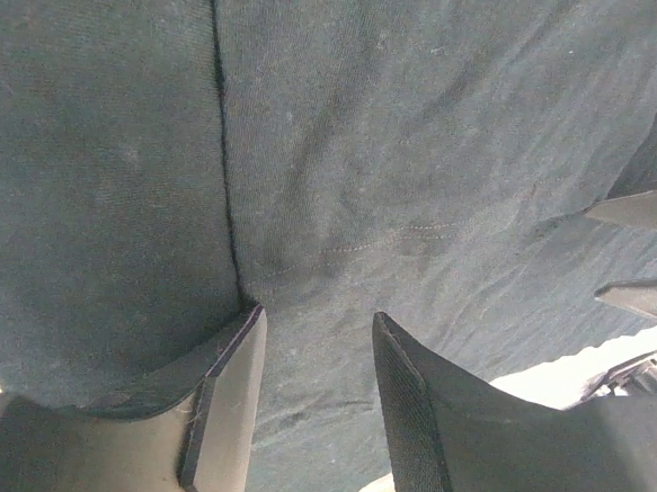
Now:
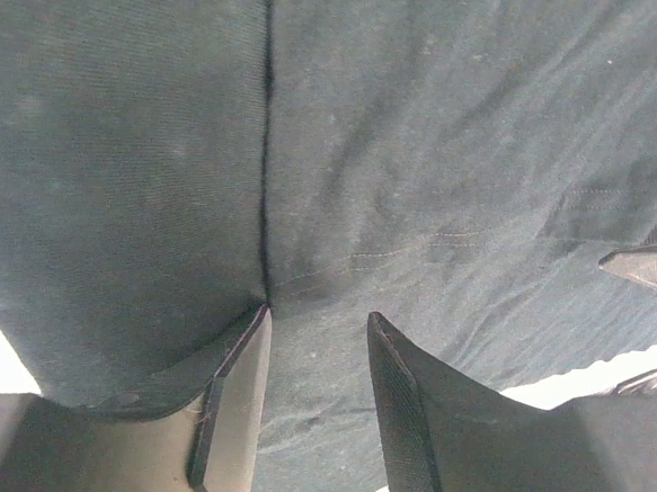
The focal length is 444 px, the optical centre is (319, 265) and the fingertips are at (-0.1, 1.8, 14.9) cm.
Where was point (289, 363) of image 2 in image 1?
[270, 361]
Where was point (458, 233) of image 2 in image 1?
[428, 226]
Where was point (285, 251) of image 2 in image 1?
[254, 250]
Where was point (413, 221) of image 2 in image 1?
[380, 215]
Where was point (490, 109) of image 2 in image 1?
[452, 102]
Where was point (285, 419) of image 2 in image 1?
[270, 415]
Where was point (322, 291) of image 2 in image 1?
[296, 288]
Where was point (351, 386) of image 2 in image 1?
[333, 380]
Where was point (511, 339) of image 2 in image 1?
[495, 328]
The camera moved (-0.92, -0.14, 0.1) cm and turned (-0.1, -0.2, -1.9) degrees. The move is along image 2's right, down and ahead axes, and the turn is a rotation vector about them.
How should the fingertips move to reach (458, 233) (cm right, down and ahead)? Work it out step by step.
In image 1: (428, 226)
Lens distortion: small
Corrected for the turn = (428, 226) rotated by (0.1, 0.2, 1.9) degrees = (431, 229)
Disparity in x = 431 - 458 = -27 px
Pixels from centre = 431 - 319 = 112 px
Depth = (focal length * move right - pixels from centre * move ahead) / disparity = (444 * (-0.92) - 112 * 0.1) / (-27) = (-408.48 - 11.2) / (-27) = -419.68 / (-27) = 15.5 cm
Right of the camera = (x - centre x) * depth / focal length = (458 - 319) * 15.5 / 444 = 4.9 cm
Down from the camera = (y - centre y) * depth / focal length = (233 - 265) * 15.5 / 444 = -1.1 cm
From the fingertips = (right, down, depth) - fingertips = (4.9, -1.1, 15.5) - (-0.1, 1.8, 14.9) = (5.0, -2.9, 0.6) cm
Would closing now pinch that exact spot? no
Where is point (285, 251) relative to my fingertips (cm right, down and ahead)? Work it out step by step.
In image 1: (254, 250)
Lens distortion: small
Corrected for the turn = (254, 250) rotated by (0.1, 0.2, 1.9) degrees = (256, 247)
Disparity in x = 256 - 285 = -29 px
Pixels from centre = 256 - 319 = -63 px
Depth = (focal length * move right - pixels from centre * move ahead) / disparity = (444 * (-0.92) - (-63) * 0.1) / (-29) = (-408.48 - (-6.3)) / (-29) = -402.18 / (-29) = 13.9 cm
Right of the camera = (x - centre x) * depth / focal length = (285 - 319) * 13.9 / 444 = -1.1 cm
Down from the camera = (y - centre y) * depth / focal length = (251 - 265) * 13.9 / 444 = -0.4 cm
From the fingertips = (right, down, depth) - fingertips = (-1.1, -0.4, 13.9) - (-0.1, 1.8, 14.9) = (-1.0, -2.2, -1.0) cm
Would closing now pinch that exact spot? no
